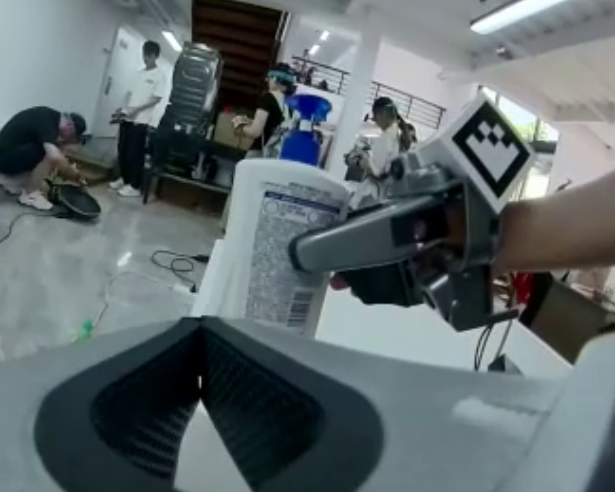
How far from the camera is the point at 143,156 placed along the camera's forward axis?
2.808 meters

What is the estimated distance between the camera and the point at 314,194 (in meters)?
0.189

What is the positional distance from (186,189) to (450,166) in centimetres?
344.5

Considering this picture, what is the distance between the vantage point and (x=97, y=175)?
2.646m

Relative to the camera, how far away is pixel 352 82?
324.2 centimetres

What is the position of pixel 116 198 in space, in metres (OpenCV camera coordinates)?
(-2.006, -0.444, 2.566)

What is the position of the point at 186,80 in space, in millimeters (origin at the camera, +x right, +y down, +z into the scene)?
(-1431, -2084, 2982)

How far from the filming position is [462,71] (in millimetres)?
3526

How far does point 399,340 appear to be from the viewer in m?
0.897

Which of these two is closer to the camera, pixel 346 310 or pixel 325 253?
pixel 325 253

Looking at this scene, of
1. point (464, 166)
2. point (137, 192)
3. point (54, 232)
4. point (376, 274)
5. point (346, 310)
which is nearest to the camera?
point (464, 166)

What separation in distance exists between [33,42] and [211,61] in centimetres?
221.5

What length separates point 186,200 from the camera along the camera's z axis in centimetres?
325.6

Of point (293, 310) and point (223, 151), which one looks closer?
point (293, 310)

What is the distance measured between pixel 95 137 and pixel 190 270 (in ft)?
12.213

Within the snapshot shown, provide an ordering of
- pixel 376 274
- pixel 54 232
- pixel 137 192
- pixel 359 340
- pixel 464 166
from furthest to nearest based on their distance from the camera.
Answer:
pixel 137 192 → pixel 54 232 → pixel 359 340 → pixel 376 274 → pixel 464 166

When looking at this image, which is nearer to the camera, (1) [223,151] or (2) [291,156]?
(2) [291,156]

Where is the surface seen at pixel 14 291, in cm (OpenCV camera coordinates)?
(-133.1, 31.5, 91.9)

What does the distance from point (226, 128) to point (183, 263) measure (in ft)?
6.294

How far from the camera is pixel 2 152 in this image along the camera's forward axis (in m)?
1.251

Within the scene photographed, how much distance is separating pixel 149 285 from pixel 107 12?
4253 millimetres

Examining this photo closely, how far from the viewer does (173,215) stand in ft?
9.219

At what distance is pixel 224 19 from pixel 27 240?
3754mm
